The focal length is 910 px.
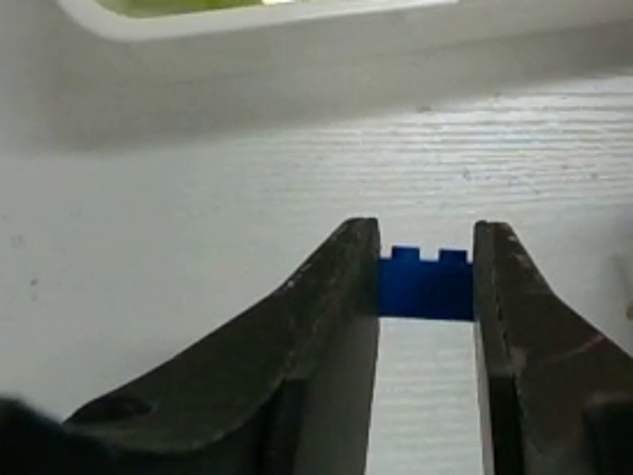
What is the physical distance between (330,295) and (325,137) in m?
0.132

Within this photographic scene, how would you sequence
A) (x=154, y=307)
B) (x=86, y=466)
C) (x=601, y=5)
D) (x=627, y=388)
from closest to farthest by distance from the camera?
(x=86, y=466)
(x=627, y=388)
(x=601, y=5)
(x=154, y=307)

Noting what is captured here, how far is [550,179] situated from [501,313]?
15.0 centimetres

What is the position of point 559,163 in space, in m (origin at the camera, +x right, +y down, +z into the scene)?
(0.067, -0.020, 0.242)

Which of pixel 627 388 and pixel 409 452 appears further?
pixel 409 452

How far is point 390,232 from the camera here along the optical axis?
237 mm

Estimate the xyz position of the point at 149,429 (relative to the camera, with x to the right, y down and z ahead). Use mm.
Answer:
(-12, 14, 72)

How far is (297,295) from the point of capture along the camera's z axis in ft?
0.365

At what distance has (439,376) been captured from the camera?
9.27 inches

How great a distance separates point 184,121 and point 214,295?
0.044m

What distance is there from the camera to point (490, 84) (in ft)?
0.796

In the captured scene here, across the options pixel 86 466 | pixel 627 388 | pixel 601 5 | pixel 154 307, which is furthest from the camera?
pixel 154 307

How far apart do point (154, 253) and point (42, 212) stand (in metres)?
0.028

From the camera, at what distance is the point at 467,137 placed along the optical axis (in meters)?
0.241

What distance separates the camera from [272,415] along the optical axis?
0.075m

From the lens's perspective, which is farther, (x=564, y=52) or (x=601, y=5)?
(x=564, y=52)

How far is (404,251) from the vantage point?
150mm

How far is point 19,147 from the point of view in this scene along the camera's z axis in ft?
0.761

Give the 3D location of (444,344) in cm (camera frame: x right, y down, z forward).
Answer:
(3.3, 2.7, 23.6)

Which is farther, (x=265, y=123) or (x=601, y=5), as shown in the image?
(x=265, y=123)

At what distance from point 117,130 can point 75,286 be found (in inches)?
1.52

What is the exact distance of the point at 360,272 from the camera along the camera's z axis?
0.401 feet
